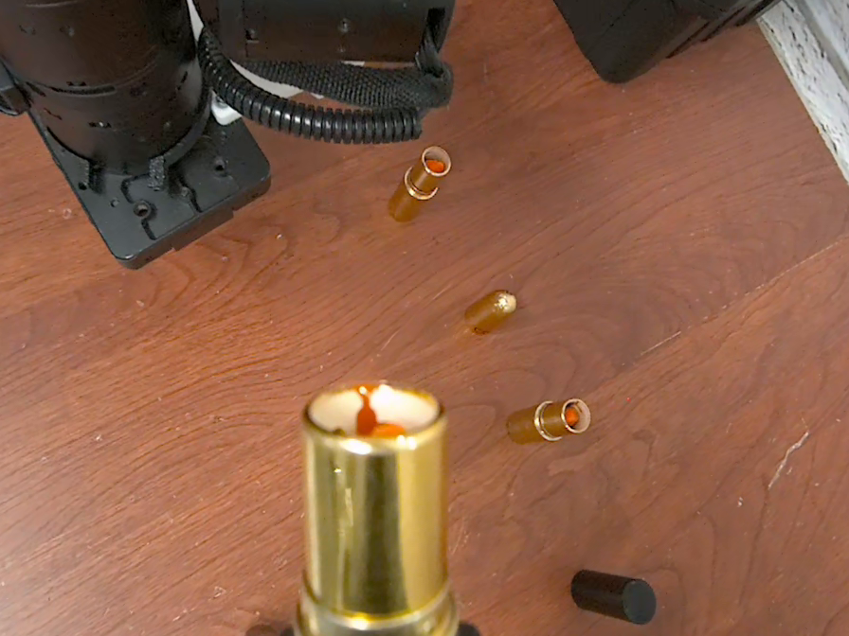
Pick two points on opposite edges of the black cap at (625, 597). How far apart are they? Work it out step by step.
Physical size ≈ 4.4 cm
Opposite edges: (572, 585), (655, 605)
Size in pixels = √((655 - 572)² + (605 - 585)²) = 85 px
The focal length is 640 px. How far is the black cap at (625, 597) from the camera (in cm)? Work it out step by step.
Depth = focal length · physical size / size in pixels = 640 · 4.4 / 85 = 33.1 cm
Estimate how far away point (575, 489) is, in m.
0.37
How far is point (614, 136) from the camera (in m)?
0.45
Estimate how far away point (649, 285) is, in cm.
42.3
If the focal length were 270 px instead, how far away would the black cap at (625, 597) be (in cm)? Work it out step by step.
Depth = focal length · physical size / size in pixels = 270 · 4.4 / 85 = 14.0 cm
